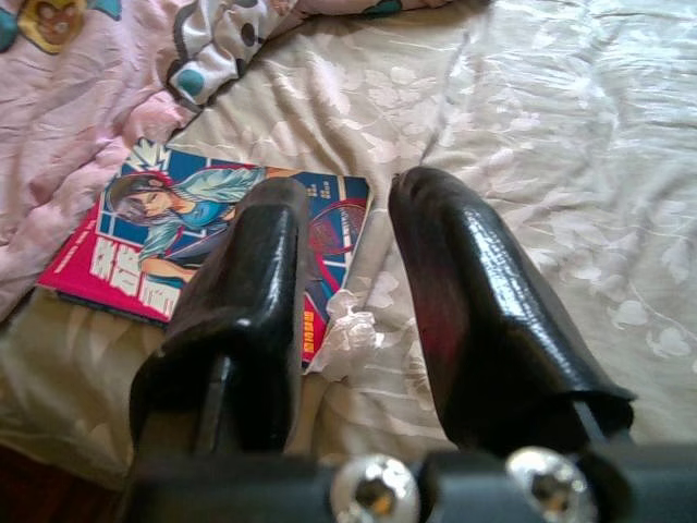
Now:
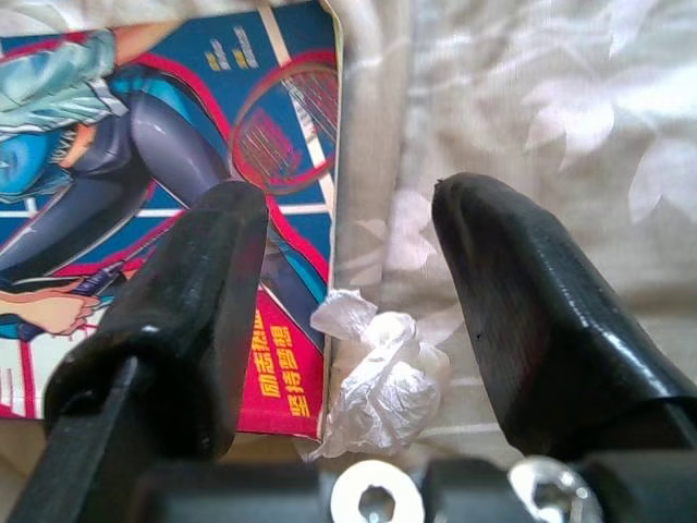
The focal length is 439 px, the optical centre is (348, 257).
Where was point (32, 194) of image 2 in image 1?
[205, 228]
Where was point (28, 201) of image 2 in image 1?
[203, 230]
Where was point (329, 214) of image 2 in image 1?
[346, 268]
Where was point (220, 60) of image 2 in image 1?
[313, 192]
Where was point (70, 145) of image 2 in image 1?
[230, 211]
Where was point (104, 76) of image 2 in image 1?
[254, 185]
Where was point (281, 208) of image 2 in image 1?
[324, 261]
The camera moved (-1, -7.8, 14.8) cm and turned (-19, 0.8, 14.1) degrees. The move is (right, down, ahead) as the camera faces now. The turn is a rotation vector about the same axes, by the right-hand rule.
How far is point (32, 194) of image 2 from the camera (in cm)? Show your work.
In image 1: (205, 228)
Lens distortion: small
With the camera's turn undone = (205, 228) rotated by (19, -0.8, -14.1) degrees = (167, 115)
Disparity in x = 167 − 32 = 135 px
Pixels from centre = 167 − 348 = -181 px
Depth = (focal length × move right − pixels from centre × move ahead) ÷ disparity = (439 × (-1) − (-181) × 14.8) ÷ 135 = (-439 − (-2678.8)) ÷ 135 = 2239.8 ÷ 135 = 16.6 cm
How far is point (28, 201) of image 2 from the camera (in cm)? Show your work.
In image 1: (203, 230)
Lens distortion: small
With the camera's turn undone = (203, 230) rotated by (19, -0.8, -14.1) degrees = (165, 117)
Disparity in x = 165 − 28 = 137 px
Pixels from centre = 165 − 348 = -183 px
Depth = (focal length × move right − pixels from centre × move ahead) ÷ disparity = (439 × (-1) − (-183) × 14.8) ÷ 137 = (-439 − (-2708.4)) ÷ 137 = 2269.4 ÷ 137 = 16.6 cm
